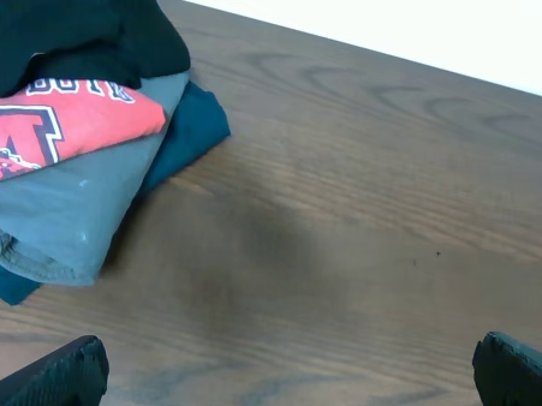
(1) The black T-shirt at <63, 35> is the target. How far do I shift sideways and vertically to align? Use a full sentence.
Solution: The end effector points straight at the black T-shirt at <63, 35> after shifting 18.1 centimeters left and 6.6 centimeters up.
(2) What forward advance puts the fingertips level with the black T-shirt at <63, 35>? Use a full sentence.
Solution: The black T-shirt at <63, 35> lies ahead of the gripper tips, along the gripper axis, by 26.8 centimeters.
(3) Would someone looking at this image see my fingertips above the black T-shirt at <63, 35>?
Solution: No.
